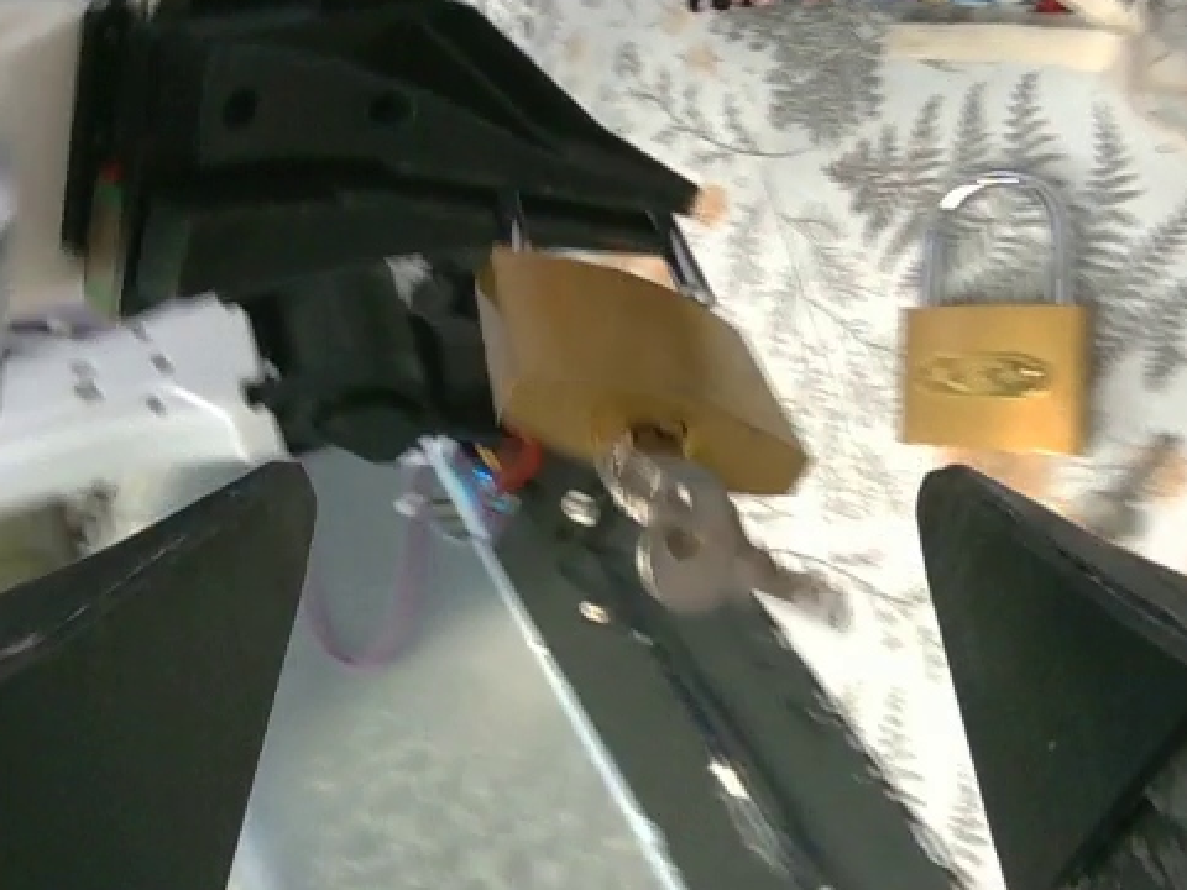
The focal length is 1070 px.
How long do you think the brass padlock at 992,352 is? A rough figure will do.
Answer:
10 centimeters.
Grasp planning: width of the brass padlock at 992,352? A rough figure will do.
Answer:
6 centimeters.
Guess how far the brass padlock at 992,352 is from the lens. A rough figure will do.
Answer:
37 centimeters.
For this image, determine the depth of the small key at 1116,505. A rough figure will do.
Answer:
35 centimeters.
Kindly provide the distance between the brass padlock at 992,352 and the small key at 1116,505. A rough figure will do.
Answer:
6 centimeters.
